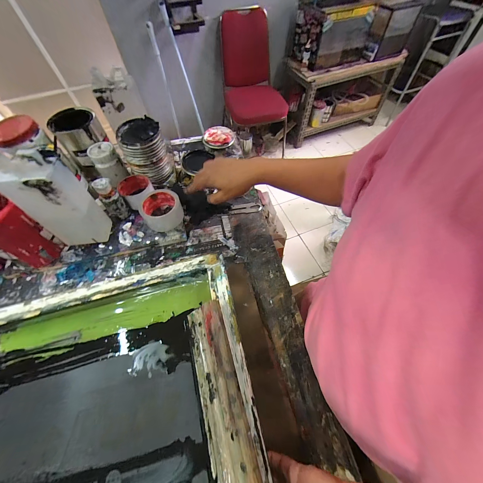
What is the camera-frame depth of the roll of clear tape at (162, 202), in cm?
53.9
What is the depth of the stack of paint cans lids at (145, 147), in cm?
57.1
